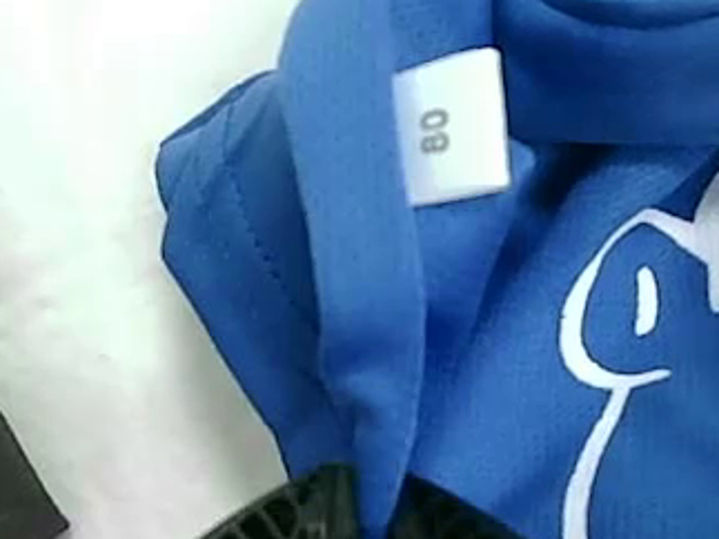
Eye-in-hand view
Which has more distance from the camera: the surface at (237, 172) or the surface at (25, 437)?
the surface at (25, 437)
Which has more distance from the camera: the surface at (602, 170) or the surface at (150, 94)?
the surface at (150, 94)
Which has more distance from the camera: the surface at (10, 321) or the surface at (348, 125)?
the surface at (10, 321)
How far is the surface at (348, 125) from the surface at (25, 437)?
10.0 centimetres
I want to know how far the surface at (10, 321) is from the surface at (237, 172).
6.7 centimetres
